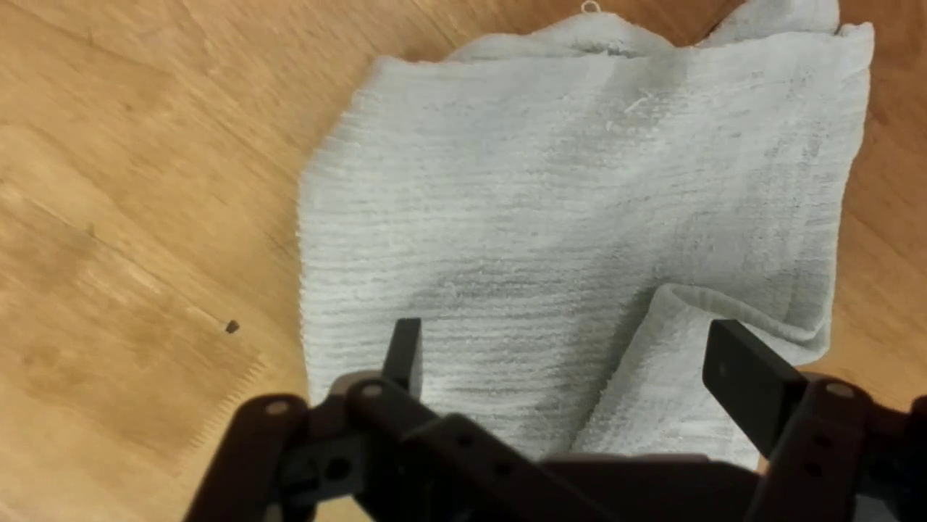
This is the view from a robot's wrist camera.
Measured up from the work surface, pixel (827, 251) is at 0.016m.
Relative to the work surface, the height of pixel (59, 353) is 0.000m.
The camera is 0.204m above the work surface.
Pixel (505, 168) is 0.023m above the work surface.
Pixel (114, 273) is 0.000m above the work surface.
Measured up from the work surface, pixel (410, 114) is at 0.028m.
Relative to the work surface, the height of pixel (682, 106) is 0.027m.
